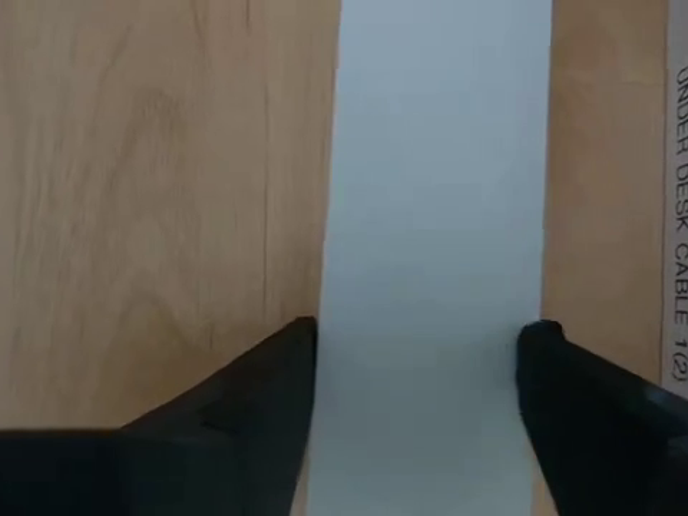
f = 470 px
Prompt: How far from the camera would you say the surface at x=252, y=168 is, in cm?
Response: 11.5

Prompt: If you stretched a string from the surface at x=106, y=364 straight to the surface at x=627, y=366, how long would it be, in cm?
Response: 12.9

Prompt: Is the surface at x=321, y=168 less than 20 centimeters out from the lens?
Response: Yes.

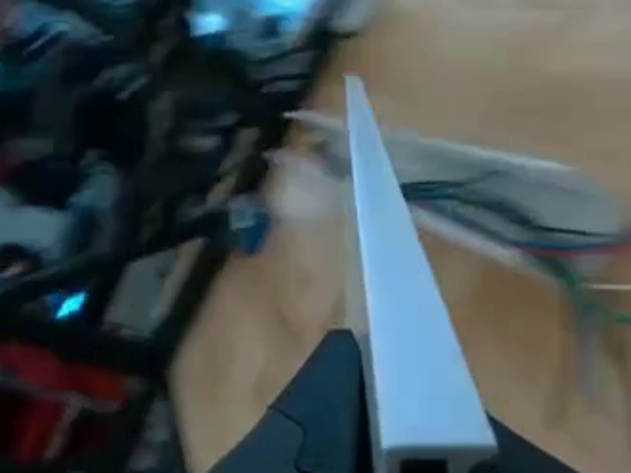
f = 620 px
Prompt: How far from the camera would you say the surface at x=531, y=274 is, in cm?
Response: 37.1

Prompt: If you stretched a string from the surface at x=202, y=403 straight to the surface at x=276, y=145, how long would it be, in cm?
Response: 31.9

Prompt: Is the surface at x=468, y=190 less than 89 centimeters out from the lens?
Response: Yes.

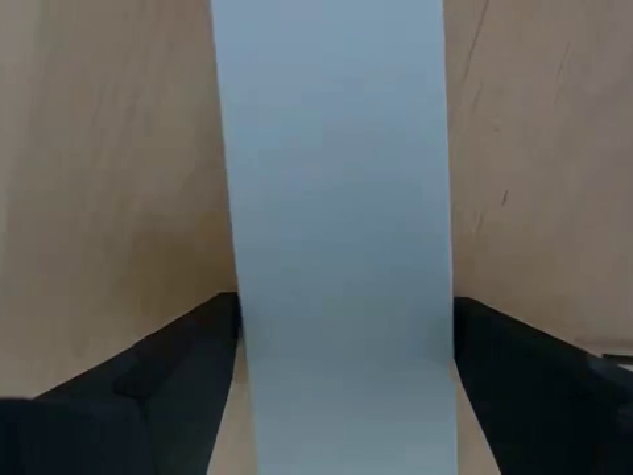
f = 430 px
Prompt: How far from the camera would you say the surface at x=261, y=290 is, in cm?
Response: 10.3

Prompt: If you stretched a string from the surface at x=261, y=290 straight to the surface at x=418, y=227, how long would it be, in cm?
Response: 4.0

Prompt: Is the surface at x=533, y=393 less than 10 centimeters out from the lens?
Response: Yes.

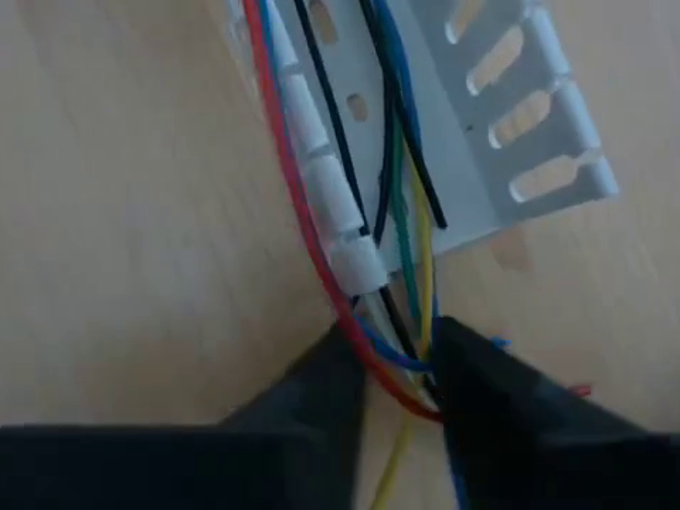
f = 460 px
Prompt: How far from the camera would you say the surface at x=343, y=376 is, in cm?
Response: 7.6

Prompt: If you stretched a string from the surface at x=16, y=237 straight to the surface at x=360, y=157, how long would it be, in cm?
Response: 8.8

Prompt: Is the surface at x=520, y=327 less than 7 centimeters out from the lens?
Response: No.

